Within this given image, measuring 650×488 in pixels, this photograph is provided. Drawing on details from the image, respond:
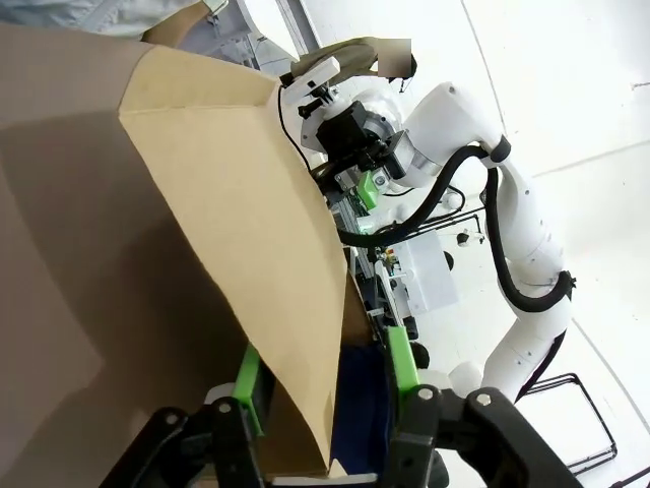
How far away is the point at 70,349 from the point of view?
129mm

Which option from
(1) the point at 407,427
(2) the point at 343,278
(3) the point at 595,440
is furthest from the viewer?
(3) the point at 595,440

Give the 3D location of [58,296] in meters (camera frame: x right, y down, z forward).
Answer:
(-0.117, 0.020, 0.131)

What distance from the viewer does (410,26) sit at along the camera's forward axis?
10.240ft

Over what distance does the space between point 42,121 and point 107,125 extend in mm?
54

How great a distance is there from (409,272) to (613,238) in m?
3.251

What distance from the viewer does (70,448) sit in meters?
0.109

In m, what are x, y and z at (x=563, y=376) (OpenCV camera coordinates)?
(2.098, 1.120, 2.656)

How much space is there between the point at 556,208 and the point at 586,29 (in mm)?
2133

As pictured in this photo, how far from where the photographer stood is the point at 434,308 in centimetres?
253.6

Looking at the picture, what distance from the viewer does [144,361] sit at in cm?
17.4

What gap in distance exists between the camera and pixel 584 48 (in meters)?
2.775

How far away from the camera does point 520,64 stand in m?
3.090

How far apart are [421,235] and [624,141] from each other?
2.998 meters

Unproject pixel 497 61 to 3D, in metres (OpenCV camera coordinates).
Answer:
(1.745, -1.911, 3.137)

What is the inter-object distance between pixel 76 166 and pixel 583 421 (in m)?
3.400

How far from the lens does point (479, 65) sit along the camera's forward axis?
320.9 cm

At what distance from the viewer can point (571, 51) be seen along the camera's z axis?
2.848m

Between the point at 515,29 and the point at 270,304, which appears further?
the point at 515,29

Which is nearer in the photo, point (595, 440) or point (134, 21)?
point (134, 21)

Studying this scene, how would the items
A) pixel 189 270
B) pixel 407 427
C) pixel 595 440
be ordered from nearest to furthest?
pixel 407 427 < pixel 189 270 < pixel 595 440

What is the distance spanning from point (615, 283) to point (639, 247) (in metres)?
0.750

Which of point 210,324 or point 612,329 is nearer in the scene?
point 210,324
